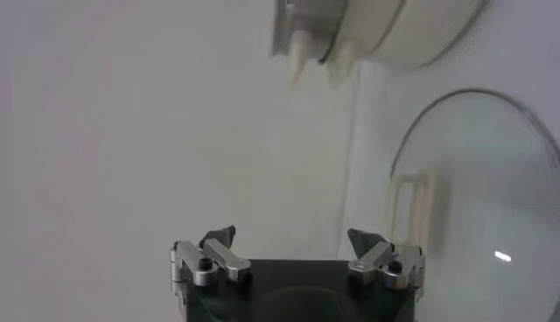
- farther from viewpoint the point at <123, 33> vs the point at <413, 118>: point at <123, 33>
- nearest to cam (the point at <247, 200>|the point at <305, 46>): point at <305, 46>
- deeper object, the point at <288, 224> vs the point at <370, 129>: point at <288, 224>
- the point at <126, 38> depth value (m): 0.65
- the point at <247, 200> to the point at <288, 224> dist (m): 0.12
